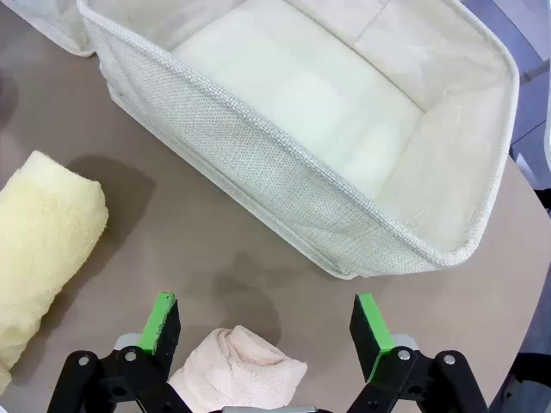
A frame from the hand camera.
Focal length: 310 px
- Need depth of point (x=220, y=18) from the camera. (in millimetres) A rough figure will do. Digits only.
= 261
- Which is closer to the camera if you compare point (x=73, y=310) and point (x=250, y=169)?
= point (x=250, y=169)
- What distance is point (x=31, y=360) from the camera at? (in millimetres) A rough figure will do. Digits only.
= 196
- does point (x=481, y=30) sit further than 500 millimetres away from the lens
= no
- How far back from the lens is point (x=531, y=254)? (in millimetres) A rough figure will do. Digits only.
= 316
- So is point (x=348, y=322) further from the camera than 200 millimetres, would you say?
= yes
